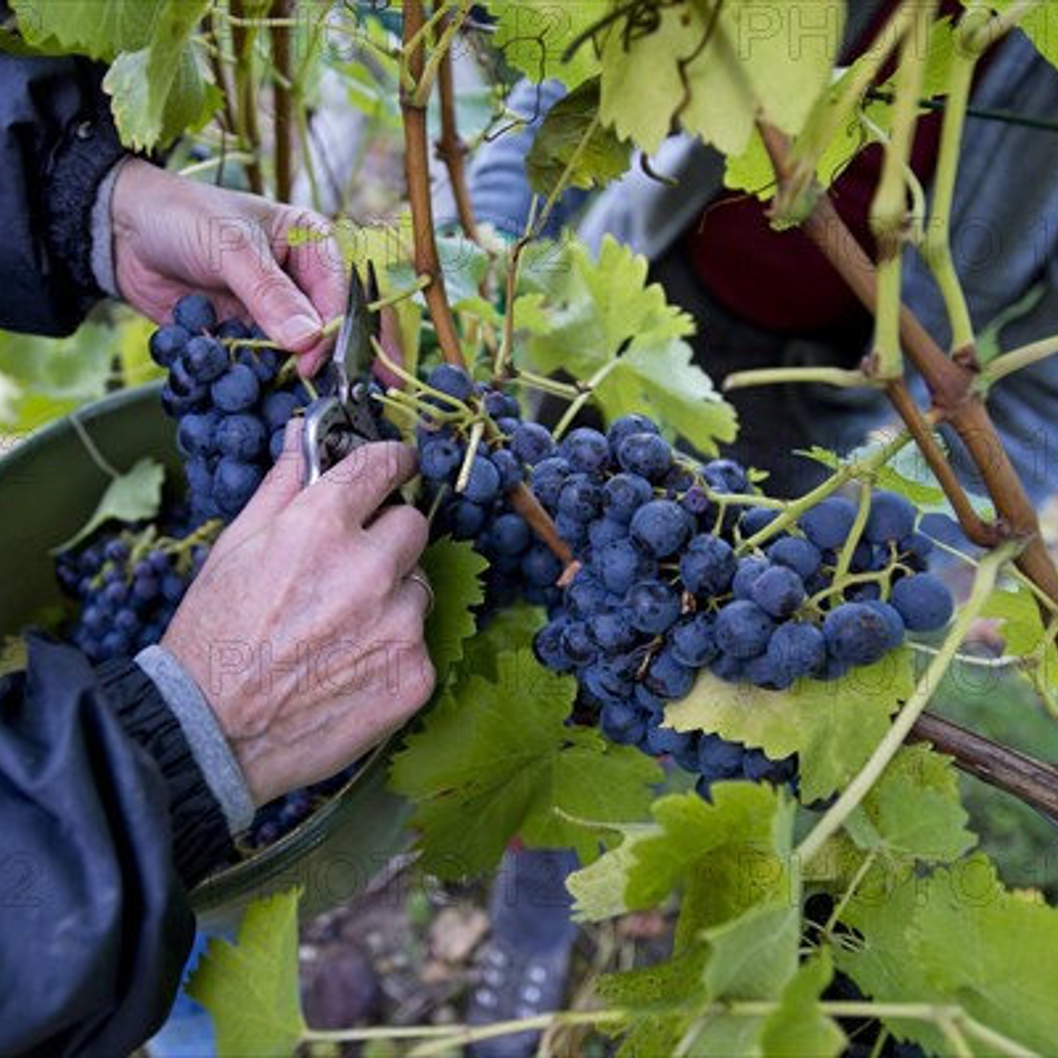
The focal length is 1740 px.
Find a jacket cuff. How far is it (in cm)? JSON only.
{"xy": [173, 768], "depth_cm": 64.7}
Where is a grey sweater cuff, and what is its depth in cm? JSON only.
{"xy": [202, 733], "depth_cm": 65.9}
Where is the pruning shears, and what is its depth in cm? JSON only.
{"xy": [353, 384], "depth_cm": 70.3}
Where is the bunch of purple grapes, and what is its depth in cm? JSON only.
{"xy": [715, 585], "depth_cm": 61.0}
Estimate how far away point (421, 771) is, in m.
0.72
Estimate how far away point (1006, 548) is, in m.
0.55
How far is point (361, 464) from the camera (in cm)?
68.6
